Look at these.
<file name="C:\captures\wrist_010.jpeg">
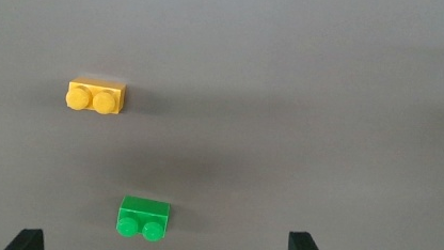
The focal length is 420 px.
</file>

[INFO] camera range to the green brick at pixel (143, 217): 525 mm
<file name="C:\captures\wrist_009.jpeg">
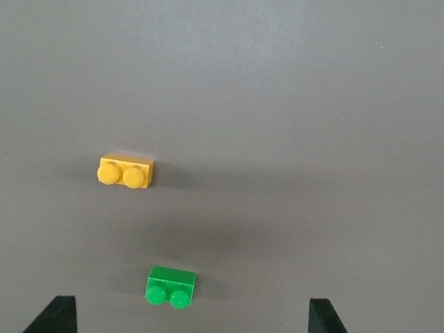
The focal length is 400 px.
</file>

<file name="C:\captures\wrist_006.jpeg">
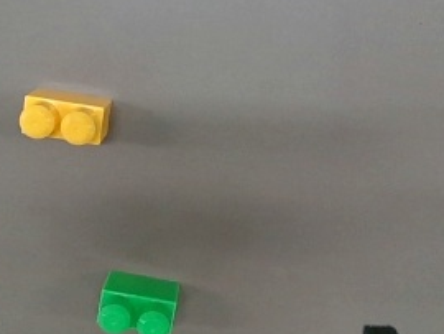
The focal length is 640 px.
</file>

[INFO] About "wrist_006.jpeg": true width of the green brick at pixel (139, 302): 65 mm
